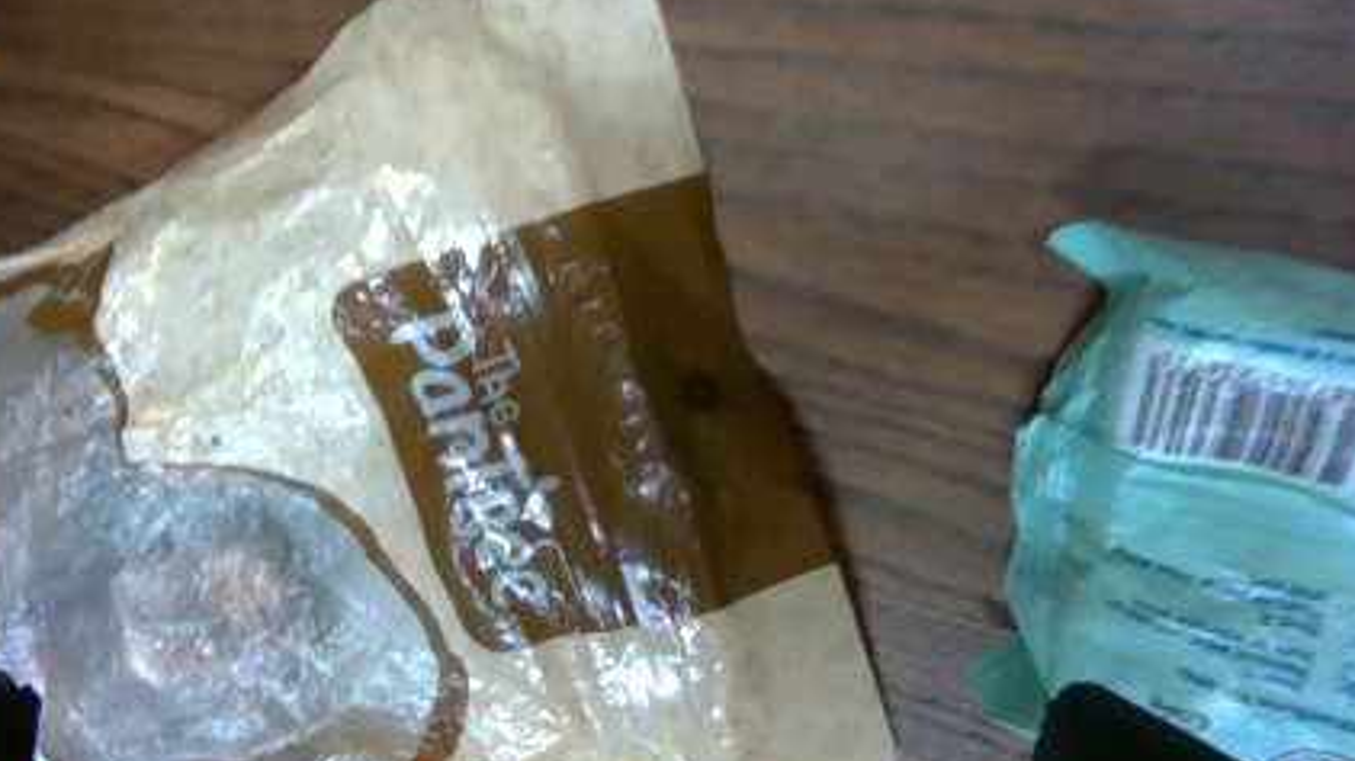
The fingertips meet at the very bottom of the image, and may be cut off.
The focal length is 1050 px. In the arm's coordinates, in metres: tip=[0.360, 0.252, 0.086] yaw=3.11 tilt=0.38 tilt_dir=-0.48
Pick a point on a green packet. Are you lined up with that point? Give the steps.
Green packet: pixel (1302, 566)
Where the gripper would land: (735, 439)
Gap right in the picture ≈ 0.075 m
Gap up in the picture ≈ -0.001 m
Picture right, in the arm's axes = (cos(yaw), sin(yaw)) = (cos(3.11), sin(3.11)) = (-1.000, 0.032)
Picture up, in the arm's axes = (-sin(yaw), cos(yaw)) = (-0.032, -1.000)
Move = gap right × picture right + gap up × picture up = 0.075 × (-1.000, 0.032) + (-0.001) × (-0.032, -1.000) = (-0.075, 0.003) m
Target = tip + move = (0.360, 0.252) + (-0.075, 0.003) = (0.285, 0.255) m
Length of the move = √((-0.075)² + 0.003²) = 0.075 m
Lined up (within 0.02 m)? 0.075 ≥ 0.02, so no
